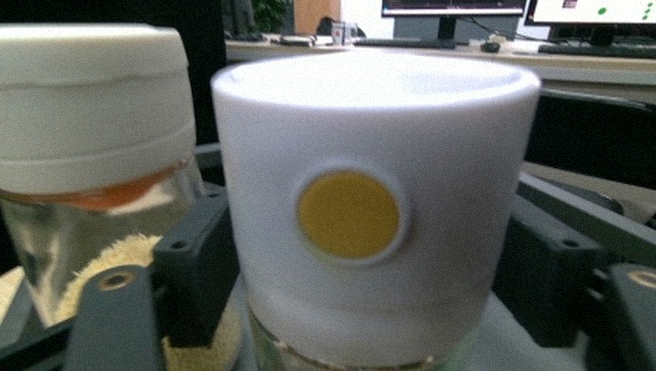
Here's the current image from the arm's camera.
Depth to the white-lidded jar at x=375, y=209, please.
Roughly 5.9 cm
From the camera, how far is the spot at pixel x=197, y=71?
Roughly 132.1 cm
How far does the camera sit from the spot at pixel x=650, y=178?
Roughly 62.7 cm
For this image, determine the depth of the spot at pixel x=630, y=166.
Roughly 63.4 cm
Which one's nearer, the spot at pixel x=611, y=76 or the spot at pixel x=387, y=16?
The spot at pixel x=611, y=76
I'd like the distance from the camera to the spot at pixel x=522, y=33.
Roughly 161.9 cm
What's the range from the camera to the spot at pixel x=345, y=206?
Roughly 5.9 cm
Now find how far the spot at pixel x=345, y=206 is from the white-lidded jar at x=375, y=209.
Roughly 0.5 cm
